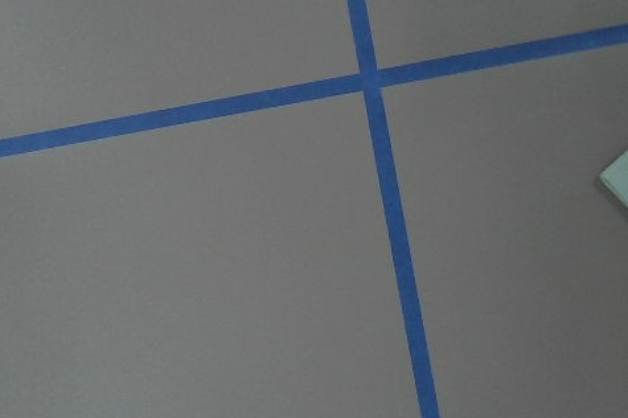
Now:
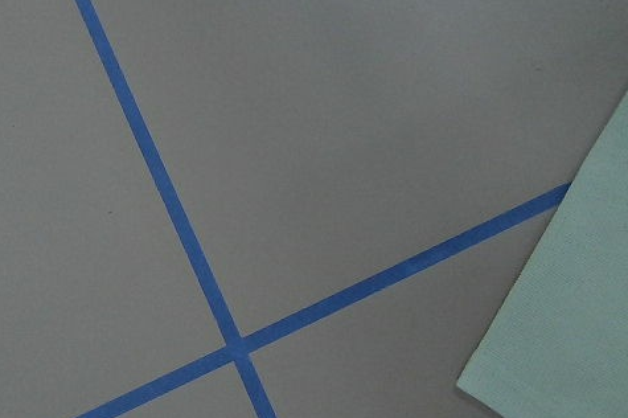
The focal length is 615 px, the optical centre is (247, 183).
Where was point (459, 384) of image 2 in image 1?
[603, 175]
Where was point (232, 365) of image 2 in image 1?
[360, 94]
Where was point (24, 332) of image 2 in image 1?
[145, 6]
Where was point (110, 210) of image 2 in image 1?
out of view
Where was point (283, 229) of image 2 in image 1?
out of view
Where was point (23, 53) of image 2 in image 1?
out of view
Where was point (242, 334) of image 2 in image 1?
[380, 65]
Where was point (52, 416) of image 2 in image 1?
[158, 99]
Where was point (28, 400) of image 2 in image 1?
[136, 77]
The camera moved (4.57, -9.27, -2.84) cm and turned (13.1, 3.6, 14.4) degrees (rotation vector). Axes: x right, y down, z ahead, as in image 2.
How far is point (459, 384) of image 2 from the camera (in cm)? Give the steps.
In image 1: (603, 175)
Lens distortion: small
Without the rotation = (603, 175) rotated by (-13.1, -3.6, -14.4) degrees = (560, 232)
Shift in y = 232 - 384 = -152 px
Pixels from centre = 232 - 183 = 49 px
Depth = (focal length * move down - pixels from centre * move ahead) / shift = (615 * (-9.27) - 49 * (-2.84)) / (-152) = (-5701.05 - (-139.16)) / (-152) = -5561.89 / (-152) = 36.6 cm
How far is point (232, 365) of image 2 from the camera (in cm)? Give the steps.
In image 1: (360, 94)
Lens distortion: small
Without the rotation = (360, 94) rotated by (-13.1, -3.6, -14.4) degrees = (312, 214)
Shift in y = 214 - 365 = -151 px
Pixels from centre = 214 - 183 = 31 px
Depth = (focal length * move down - pixels from centre * move ahead) / shift = (615 * (-9.27) - 31 * (-2.84)) / (-151) = (-5701.05 - (-88.04)) / (-151) = -5613.01 / (-151) = 37.2 cm
